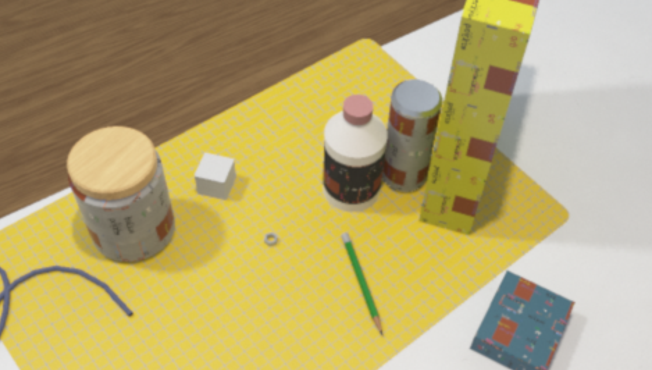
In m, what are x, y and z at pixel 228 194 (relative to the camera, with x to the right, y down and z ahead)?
(-0.106, 0.010, 0.870)

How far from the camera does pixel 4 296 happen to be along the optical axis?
788 mm

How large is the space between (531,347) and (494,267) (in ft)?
0.361

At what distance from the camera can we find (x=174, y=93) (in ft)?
6.624

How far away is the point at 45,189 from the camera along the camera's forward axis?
1831mm

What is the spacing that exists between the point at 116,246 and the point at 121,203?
0.072 meters

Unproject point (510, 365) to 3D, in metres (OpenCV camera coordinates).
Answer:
(0.180, 0.176, 0.746)

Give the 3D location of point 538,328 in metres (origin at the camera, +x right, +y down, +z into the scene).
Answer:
(0.209, 0.141, 0.749)

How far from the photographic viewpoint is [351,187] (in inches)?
32.47

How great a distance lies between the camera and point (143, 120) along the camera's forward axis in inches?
77.30

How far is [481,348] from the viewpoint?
2.468 ft

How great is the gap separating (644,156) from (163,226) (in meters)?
0.568

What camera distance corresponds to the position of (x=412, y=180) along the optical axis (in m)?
0.858

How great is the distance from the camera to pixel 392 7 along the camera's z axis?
224.3cm

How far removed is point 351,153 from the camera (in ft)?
2.572

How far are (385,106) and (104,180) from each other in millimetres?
369

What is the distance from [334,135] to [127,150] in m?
0.200
